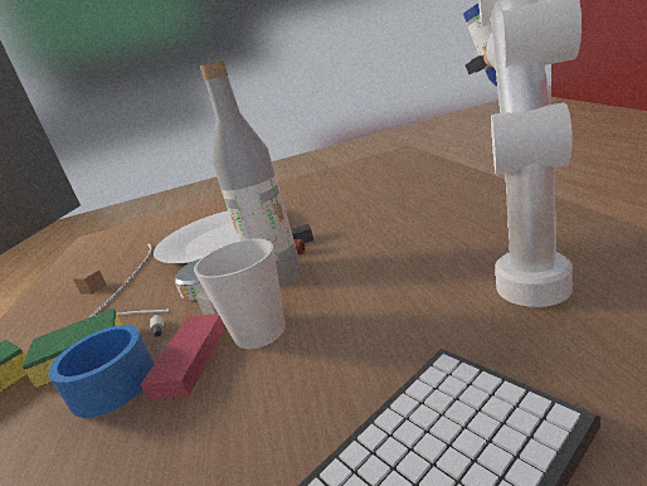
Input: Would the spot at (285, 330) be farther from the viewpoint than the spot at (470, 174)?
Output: No
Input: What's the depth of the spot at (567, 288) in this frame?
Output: 41.4 cm
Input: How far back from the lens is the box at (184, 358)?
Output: 44.8 cm
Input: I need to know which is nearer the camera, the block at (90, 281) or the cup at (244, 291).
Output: The cup
